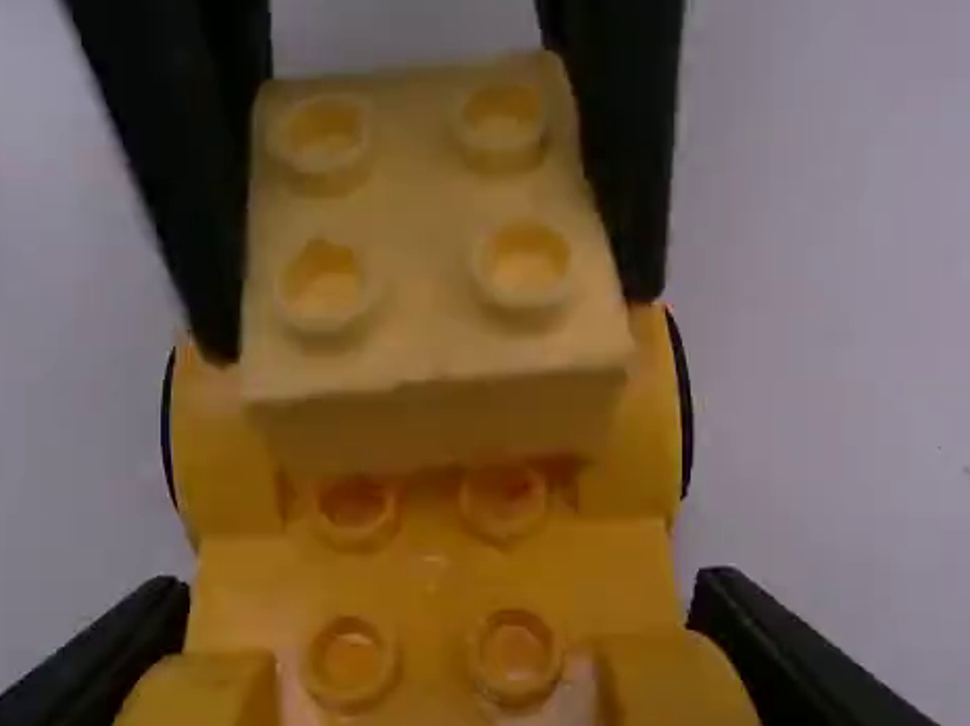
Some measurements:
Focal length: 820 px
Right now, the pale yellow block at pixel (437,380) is 4 cm from the gripper tips.
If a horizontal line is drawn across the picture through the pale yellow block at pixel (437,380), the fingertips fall below it.
